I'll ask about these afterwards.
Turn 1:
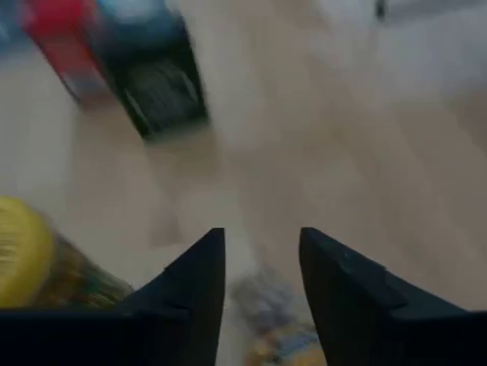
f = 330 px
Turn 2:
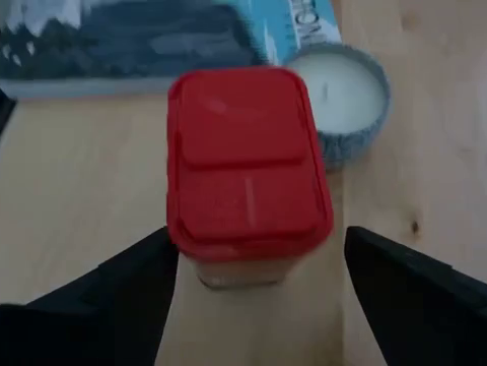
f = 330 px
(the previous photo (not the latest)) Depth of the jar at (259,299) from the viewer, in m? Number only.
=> 0.199
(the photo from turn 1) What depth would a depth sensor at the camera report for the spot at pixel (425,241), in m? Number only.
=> 0.210
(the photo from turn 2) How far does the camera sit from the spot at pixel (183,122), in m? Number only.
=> 0.106
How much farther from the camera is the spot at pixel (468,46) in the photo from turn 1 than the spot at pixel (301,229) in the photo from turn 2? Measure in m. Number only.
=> 0.213
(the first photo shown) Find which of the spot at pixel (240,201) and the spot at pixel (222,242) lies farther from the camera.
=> spot at pixel (240,201)
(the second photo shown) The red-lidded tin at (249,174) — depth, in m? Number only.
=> 0.099
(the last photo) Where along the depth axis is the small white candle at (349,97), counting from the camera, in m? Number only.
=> 0.173
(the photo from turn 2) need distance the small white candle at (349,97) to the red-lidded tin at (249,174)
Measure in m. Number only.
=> 0.101
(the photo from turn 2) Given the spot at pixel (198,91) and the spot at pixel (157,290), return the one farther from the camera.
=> spot at pixel (198,91)
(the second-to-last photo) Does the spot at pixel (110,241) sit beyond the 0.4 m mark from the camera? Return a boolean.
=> False
